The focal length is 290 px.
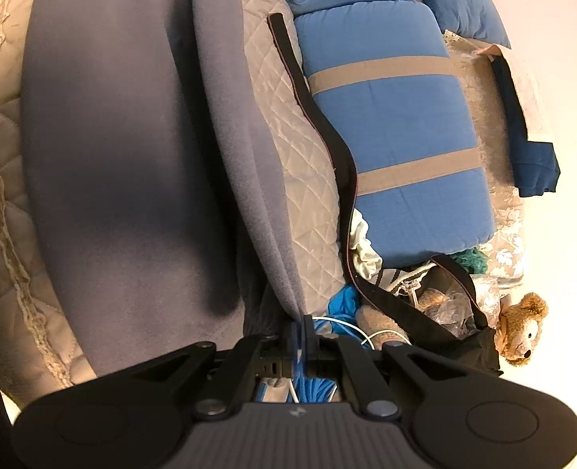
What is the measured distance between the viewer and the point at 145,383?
0.197 feet

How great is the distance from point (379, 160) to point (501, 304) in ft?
2.059

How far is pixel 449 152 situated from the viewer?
1.663ft

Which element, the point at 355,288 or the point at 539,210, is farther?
the point at 539,210

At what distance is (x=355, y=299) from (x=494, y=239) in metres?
0.434

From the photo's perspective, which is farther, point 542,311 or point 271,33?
point 542,311

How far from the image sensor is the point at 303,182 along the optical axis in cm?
42.1

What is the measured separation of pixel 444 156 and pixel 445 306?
0.295 meters

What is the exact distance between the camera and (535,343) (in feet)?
2.058

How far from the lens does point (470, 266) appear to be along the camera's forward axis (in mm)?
565

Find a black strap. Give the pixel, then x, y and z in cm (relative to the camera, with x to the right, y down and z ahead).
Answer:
[329,143], at (7.0, -15.9, 49.5)

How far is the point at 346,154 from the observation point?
0.507m

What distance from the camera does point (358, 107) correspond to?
0.513 metres

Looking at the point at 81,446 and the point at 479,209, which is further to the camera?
the point at 479,209

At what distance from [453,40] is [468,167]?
353mm

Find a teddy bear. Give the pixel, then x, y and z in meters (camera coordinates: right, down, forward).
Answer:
(521, 324), at (0.706, 0.259, 0.646)

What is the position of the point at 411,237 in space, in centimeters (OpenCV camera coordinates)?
(24.6, 0.3, 54.9)

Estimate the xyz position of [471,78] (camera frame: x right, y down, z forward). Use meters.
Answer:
(0.446, -0.397, 0.544)

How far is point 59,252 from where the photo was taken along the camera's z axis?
0.435 ft
